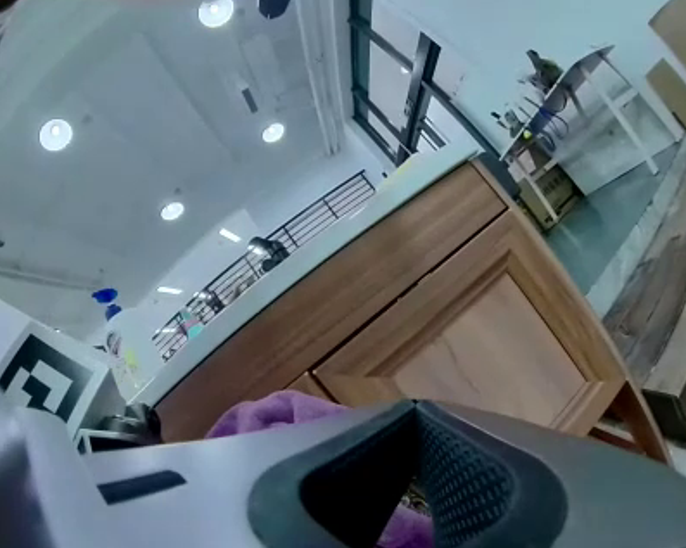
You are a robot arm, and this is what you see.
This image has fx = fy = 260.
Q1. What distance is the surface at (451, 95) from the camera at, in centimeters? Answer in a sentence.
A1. From the viewpoint of this photo, the surface at (451, 95) is 294.6 cm away.

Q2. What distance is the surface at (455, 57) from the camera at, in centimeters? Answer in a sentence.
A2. From the viewpoint of this photo, the surface at (455, 57) is 221.4 cm away.

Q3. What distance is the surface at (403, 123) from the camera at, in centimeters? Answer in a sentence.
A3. From the viewpoint of this photo, the surface at (403, 123) is 438.3 cm away.

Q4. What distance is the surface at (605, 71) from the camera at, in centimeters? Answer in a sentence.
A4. From the viewpoint of this photo, the surface at (605, 71) is 82.1 cm away.

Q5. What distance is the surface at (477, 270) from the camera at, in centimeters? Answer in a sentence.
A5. From the viewpoint of this photo, the surface at (477, 270) is 23.9 cm away.

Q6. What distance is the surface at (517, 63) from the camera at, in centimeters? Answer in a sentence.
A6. From the viewpoint of this photo, the surface at (517, 63) is 158.7 cm away.

